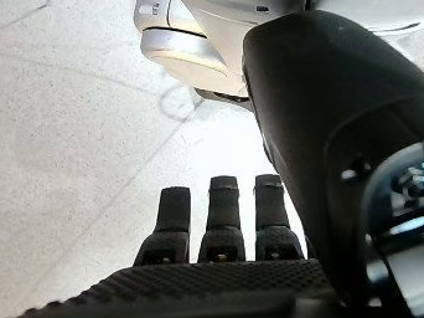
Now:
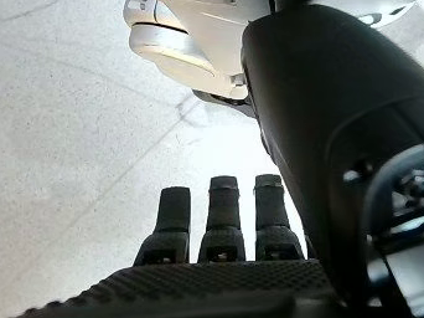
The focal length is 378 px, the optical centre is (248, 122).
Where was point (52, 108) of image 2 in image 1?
[55, 117]
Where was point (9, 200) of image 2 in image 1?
[19, 213]
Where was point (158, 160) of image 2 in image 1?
[165, 162]
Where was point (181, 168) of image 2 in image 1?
[189, 168]
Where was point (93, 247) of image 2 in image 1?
[107, 253]
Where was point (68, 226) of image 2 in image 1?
[81, 234]
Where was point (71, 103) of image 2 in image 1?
[73, 111]
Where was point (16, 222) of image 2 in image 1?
[28, 234]
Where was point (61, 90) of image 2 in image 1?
[62, 98]
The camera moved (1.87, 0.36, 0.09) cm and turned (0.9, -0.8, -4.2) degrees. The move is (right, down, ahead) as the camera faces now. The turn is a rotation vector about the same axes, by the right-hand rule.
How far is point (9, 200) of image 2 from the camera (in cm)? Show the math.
Match in image 1: (19, 213)
Lens distortion: small
Corrected for the turn = (19, 213) rotated by (-0.9, 0.8, 4.2) degrees = (19, 202)
Parallax in x = 19 - 9 = 10 px
Pixels from centre = 19 - 248 = -229 px
Depth = (focal length · move right - pixels from centre · move ahead) / parallax = (378 · 1.87 - (-229) · 0.09) / 10 = (706.86 - (-20.61)) / 10 = 727.47 / 10 = 72.7 cm
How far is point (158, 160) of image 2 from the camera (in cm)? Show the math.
Match in image 1: (165, 162)
Lens distortion: small
Corrected for the turn = (165, 162) rotated by (-0.9, 0.8, 4.2) degrees = (167, 162)
Parallax in x = 167 - 158 = 9 px, too small to triangulate
Depth by eye ≈ 73.7 cm
